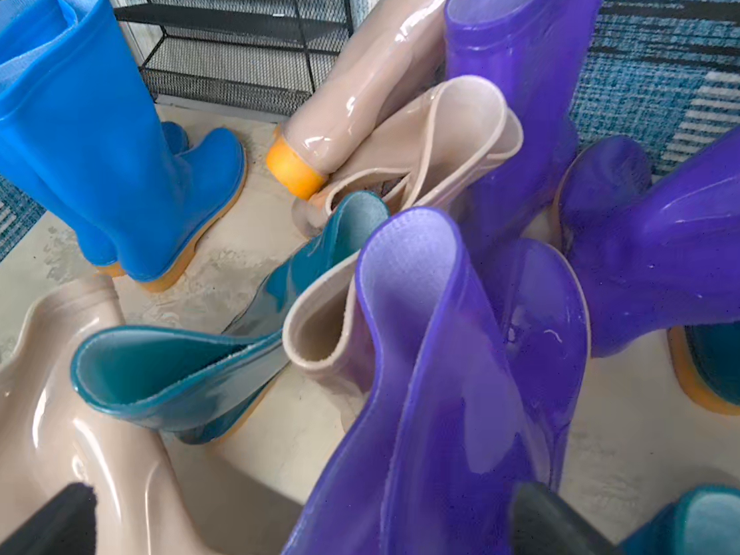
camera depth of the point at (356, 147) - 0.42 meters.
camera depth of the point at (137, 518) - 0.26 meters.
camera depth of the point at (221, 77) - 0.67 meters.
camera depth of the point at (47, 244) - 0.56 meters.
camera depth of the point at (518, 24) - 0.28 meters.
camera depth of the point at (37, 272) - 0.53 meters.
